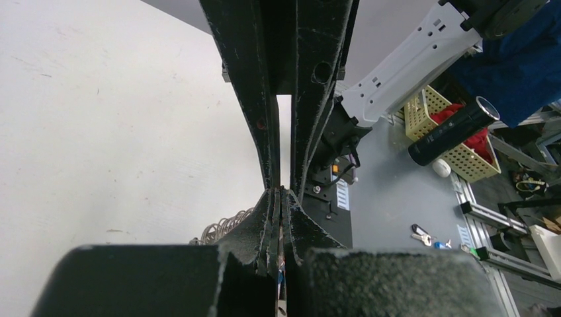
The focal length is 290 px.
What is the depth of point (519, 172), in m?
3.418
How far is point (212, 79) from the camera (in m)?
0.578
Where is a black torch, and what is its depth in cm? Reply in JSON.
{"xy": [475, 115], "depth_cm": 64.1}
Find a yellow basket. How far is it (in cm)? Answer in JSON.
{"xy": [470, 166], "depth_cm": 81.8}
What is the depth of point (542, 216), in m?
3.117
